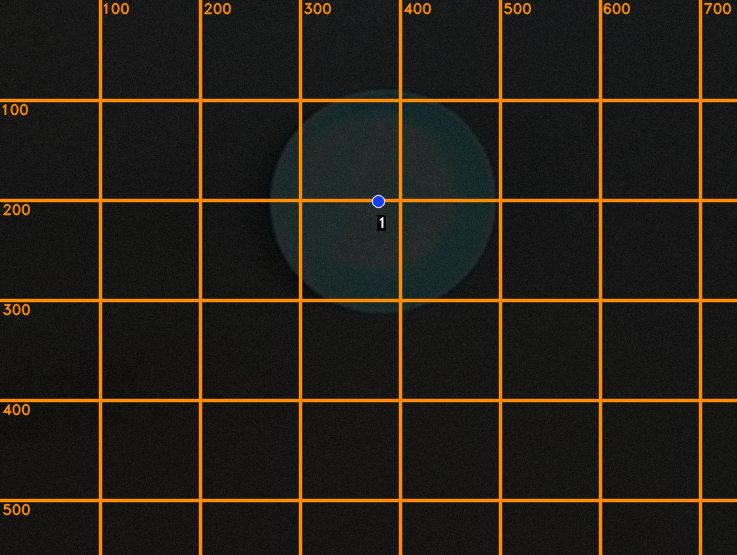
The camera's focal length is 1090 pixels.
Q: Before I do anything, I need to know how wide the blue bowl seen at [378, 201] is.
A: That'd be about 12.3 cm.
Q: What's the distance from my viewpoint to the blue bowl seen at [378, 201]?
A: The blue bowl seen at [378, 201] sits about 61.1 cm away.
